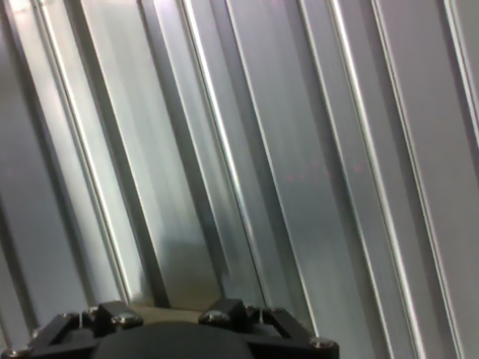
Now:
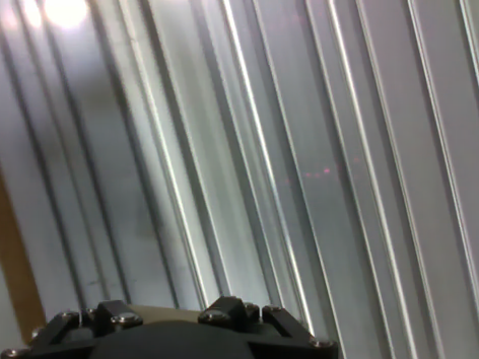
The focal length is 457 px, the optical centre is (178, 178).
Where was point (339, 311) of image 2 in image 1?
out of view
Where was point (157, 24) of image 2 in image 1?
out of view
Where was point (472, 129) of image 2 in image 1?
out of view
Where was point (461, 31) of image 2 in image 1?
out of view
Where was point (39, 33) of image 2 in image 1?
out of view
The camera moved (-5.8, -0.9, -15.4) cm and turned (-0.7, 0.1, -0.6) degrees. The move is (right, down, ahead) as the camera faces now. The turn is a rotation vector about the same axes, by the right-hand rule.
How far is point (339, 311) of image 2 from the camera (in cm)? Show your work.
In image 1: out of view, so can't triangulate
Depth by eye ≈ 43.8 cm
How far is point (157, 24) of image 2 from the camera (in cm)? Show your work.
In image 1: out of view, so can't triangulate
Depth by eye ≈ 41.0 cm
